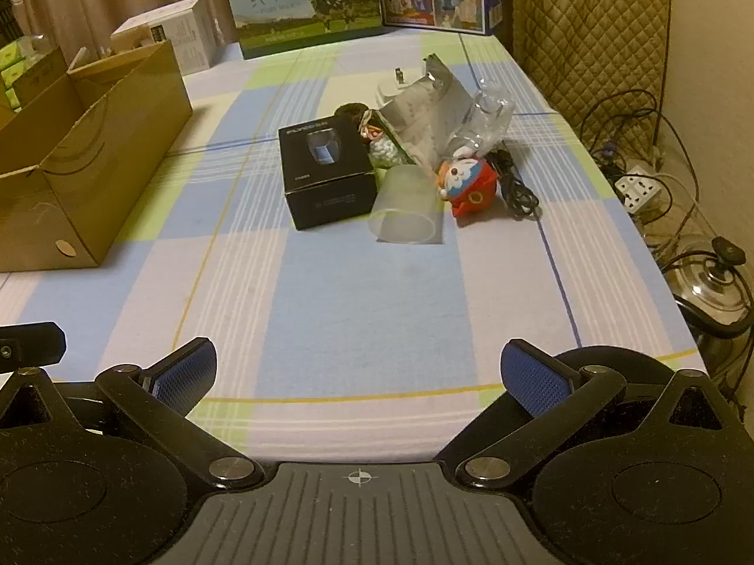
**Question:** Can you estimate how wide the black product box actually is in meters? Format: JSON
**Answer:** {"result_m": 0.080}

**Question:** please estimate depth for the black product box
I need it in meters. Format: JSON
**Answer:** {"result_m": 0.385}

**Question:** Okay, the pot versus the power strip: which one's closer to the camera? Format: JSON
**Answer:** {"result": "pot"}

